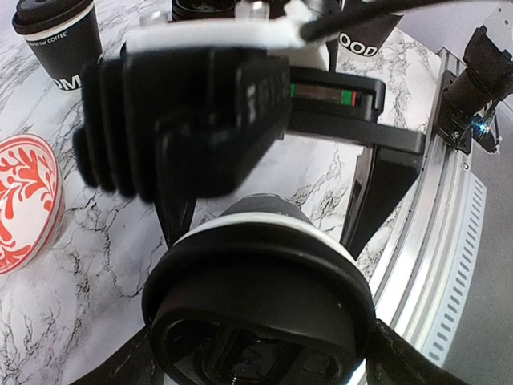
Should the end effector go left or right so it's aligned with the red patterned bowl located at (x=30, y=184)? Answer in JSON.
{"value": "left"}
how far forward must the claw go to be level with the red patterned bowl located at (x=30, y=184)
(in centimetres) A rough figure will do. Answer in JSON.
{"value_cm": 11}
